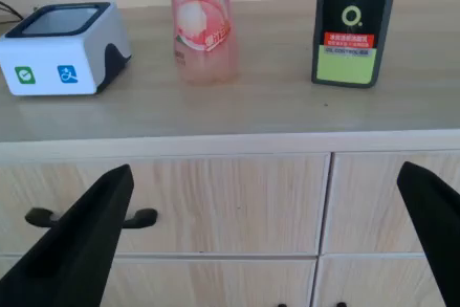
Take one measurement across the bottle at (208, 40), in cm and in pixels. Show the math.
Physical span ≈ 6.2 cm
Edges: (173, 42), (235, 40)
Span in pixels = √((235 - 173)² + (42 - 40)²) = 62 px
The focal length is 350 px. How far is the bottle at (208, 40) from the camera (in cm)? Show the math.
Distance from the camera = focal length × physical span / span in pixels = 350 × 6.2 / 62 = 35.0 cm
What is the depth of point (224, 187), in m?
0.34
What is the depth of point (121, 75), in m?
0.40
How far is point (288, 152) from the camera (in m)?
0.31
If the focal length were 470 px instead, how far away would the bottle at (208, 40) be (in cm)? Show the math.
Distance from the camera = focal length × physical span / span in pixels = 470 × 6.2 / 62 = 47.0 cm
